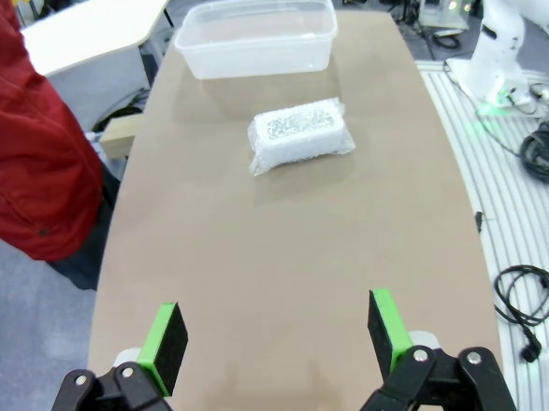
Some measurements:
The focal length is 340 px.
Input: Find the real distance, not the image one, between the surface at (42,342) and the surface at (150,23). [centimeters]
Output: 154.3 cm.
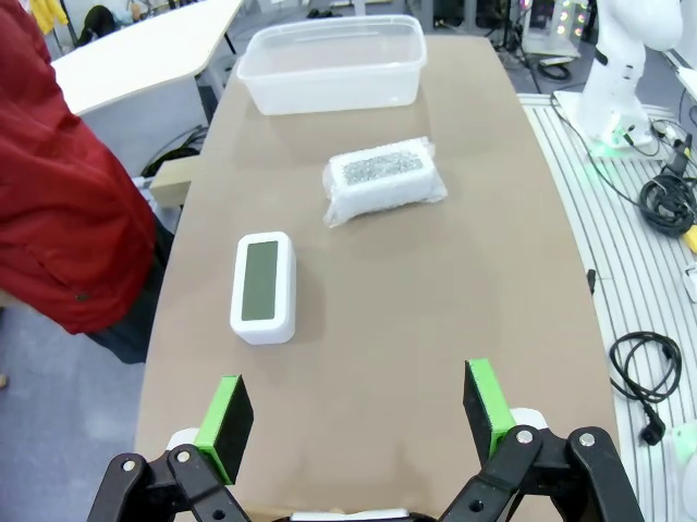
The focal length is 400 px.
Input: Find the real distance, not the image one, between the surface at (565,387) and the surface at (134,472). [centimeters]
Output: 45.8 cm.
